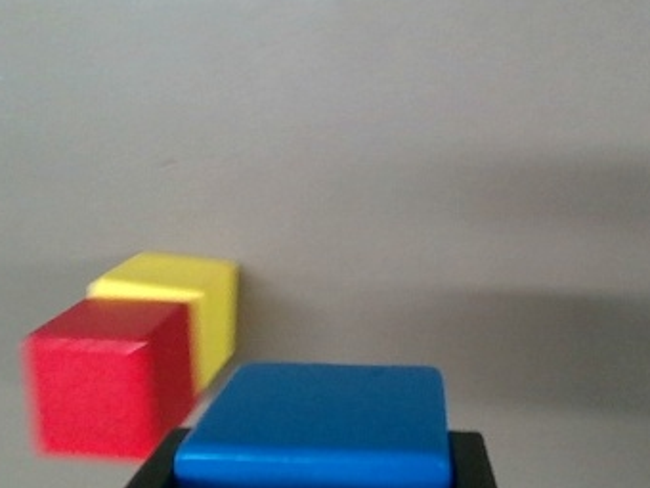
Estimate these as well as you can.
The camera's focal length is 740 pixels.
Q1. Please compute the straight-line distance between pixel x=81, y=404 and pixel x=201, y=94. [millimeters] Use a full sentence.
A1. The estimated distance from pixel x=201, y=94 to pixel x=81, y=404 is 146 millimeters.

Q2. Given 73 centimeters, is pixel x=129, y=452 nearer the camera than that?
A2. Yes.

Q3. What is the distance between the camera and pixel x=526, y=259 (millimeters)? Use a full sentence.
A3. In camera coordinates, pixel x=526, y=259 has a depth of 336 millimeters.

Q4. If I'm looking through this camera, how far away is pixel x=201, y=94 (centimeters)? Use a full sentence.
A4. Looking through the camera, pixel x=201, y=94 is about 35 centimeters away.

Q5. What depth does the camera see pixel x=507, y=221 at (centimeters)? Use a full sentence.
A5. The distance between the lens and pixel x=507, y=221 is 33 centimeters.

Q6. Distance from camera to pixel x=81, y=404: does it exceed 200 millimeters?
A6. Yes.

